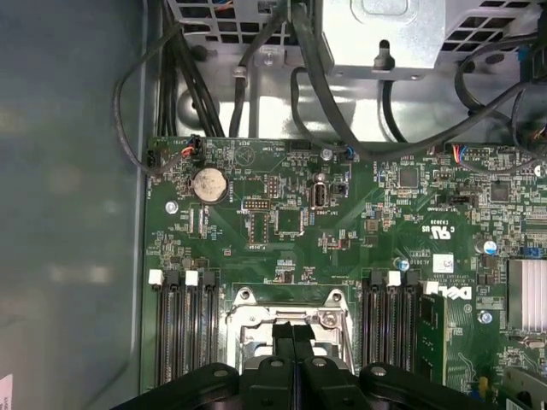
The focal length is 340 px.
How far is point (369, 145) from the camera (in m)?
0.21
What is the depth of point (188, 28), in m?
0.20
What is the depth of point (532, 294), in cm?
19.9
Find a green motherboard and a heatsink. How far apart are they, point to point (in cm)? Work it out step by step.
Green motherboard: pixel (388, 255), depth ≈ 21.0 cm
Heatsink: pixel (526, 273), depth ≈ 20.1 cm
Offset across the image ≈ 8.1 cm
Depth offset = 21.0 - 20.1 = 0.9 cm
Total distance = sqrt(offset across the image^2 + depth offset^2) = sqrt(8.1^2 + 0.9^2) = 8.1 cm
